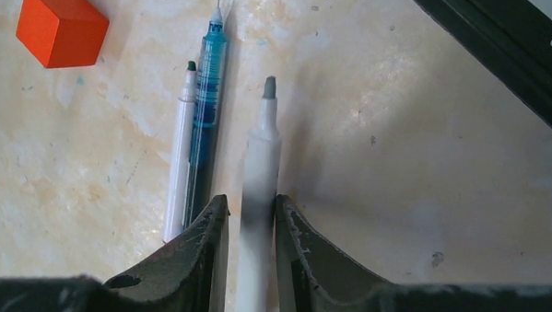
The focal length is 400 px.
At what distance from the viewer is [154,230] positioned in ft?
0.643

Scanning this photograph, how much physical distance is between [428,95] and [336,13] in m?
0.039

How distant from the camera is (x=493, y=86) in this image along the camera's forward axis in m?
0.114

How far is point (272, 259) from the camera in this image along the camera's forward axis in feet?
0.535

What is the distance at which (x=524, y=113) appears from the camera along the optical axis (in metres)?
0.112

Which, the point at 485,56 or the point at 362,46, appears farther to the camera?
the point at 362,46

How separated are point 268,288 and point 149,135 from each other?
0.283ft

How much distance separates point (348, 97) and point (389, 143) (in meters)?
0.020

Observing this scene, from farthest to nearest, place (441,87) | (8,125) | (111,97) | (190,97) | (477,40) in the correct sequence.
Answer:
(8,125) > (111,97) > (190,97) > (441,87) > (477,40)

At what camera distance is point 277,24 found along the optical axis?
5.52 inches

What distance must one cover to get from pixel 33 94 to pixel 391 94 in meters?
0.196

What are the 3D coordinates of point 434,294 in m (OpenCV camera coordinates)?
(0.013, 0.012, 0.034)

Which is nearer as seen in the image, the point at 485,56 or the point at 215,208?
the point at 485,56

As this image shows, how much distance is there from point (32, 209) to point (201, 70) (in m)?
0.171

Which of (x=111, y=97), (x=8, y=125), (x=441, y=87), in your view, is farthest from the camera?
(x=8, y=125)

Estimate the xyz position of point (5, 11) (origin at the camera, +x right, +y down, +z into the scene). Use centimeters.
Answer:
(-15.1, -8.0, 21.3)

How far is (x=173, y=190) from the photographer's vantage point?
174 millimetres

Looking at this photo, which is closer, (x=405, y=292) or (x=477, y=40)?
(x=405, y=292)

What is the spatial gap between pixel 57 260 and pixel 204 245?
0.655 feet

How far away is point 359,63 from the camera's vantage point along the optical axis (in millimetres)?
130

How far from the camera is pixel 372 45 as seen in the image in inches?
4.99

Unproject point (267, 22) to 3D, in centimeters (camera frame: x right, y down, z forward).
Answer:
(-0.3, -4.8, 14.2)

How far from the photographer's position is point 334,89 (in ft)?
0.447
